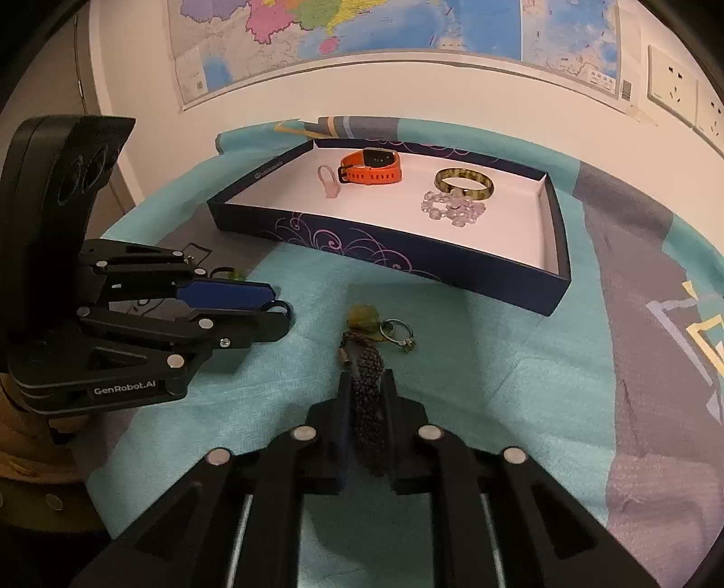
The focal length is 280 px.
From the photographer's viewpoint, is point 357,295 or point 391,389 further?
point 357,295

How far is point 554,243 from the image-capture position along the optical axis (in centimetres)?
16.5

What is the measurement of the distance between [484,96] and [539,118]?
0.076 meters

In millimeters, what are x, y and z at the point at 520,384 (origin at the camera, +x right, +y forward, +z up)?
(78, 120, -36)

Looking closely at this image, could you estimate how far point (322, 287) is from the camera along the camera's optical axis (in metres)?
0.174

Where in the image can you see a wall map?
[362, 27]

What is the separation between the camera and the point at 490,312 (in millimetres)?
150

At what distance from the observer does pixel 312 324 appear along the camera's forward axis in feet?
0.511

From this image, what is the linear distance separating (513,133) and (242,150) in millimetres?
497

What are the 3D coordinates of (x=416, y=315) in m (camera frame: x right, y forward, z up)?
(0.030, 0.153, -0.002)

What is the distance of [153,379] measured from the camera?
0.075 meters

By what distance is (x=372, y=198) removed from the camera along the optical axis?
24.2 cm

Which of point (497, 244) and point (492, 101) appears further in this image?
point (492, 101)

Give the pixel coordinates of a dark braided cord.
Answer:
(369, 385)

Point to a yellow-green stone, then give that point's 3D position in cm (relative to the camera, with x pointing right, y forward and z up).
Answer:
[362,314], at (-0.1, 14.6, -0.1)

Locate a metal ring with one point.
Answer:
(398, 334)

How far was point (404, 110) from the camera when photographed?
1.038ft

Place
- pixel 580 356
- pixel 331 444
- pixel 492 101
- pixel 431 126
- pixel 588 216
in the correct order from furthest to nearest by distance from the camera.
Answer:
pixel 431 126 > pixel 492 101 > pixel 588 216 > pixel 580 356 > pixel 331 444

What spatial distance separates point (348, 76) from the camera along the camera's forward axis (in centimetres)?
30.6

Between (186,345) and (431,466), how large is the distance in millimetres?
101

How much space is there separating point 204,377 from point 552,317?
0.689ft
